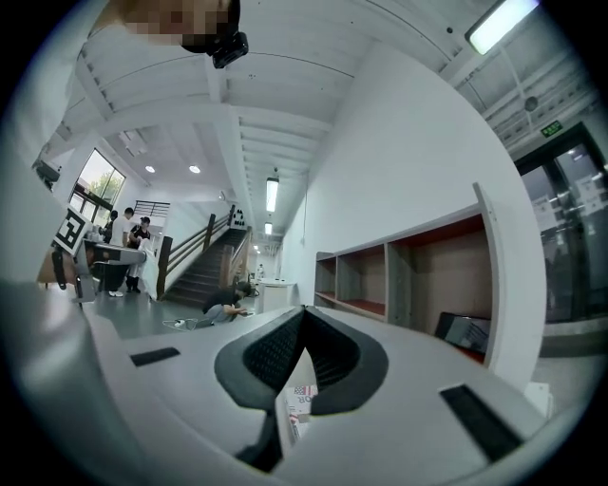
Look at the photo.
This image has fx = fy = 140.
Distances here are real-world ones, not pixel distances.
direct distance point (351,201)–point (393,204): 0.36 meters.
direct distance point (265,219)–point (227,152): 2.69 meters.
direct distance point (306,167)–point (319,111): 1.07 meters.
